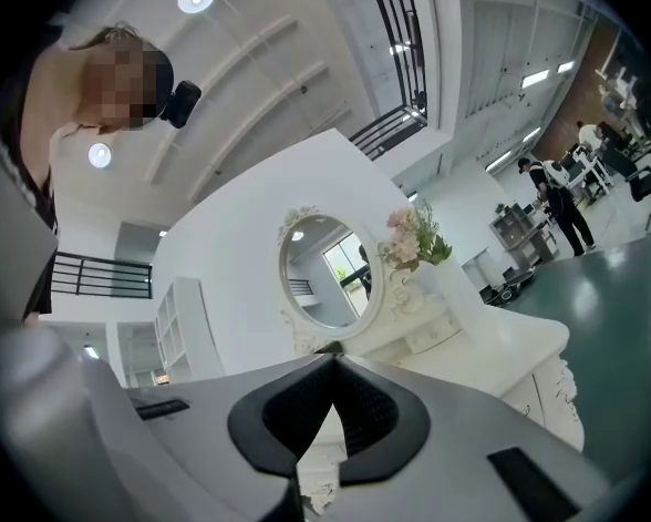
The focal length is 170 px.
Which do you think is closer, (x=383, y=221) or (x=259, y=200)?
(x=383, y=221)

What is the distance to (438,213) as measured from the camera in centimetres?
283.8

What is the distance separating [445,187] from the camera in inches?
111.52

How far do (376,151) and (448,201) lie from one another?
1.76m

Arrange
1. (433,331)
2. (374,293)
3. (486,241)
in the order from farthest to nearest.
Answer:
(486,241), (374,293), (433,331)

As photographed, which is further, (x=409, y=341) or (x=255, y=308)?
(x=255, y=308)

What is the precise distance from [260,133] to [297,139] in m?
1.02

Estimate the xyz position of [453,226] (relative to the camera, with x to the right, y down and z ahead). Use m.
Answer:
(2.445, -0.677, 2.668)

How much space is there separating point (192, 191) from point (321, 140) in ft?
17.77

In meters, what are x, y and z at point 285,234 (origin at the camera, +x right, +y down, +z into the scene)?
(-0.216, -0.142, 0.876)

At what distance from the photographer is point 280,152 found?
1.10 metres

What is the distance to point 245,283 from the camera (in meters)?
1.01

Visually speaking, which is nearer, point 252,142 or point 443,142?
point 443,142

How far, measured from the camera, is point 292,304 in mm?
810

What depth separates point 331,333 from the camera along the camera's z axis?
68.7 cm

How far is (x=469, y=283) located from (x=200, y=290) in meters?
1.77

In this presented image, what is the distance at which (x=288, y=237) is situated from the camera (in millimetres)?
883

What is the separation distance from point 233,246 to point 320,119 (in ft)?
15.32

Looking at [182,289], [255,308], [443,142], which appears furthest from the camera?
[443,142]

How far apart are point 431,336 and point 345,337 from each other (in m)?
0.34

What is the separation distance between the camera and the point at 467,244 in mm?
2488

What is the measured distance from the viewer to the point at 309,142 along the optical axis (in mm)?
993

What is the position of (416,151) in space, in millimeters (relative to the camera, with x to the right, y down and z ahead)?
(1393, -1722, 2112)
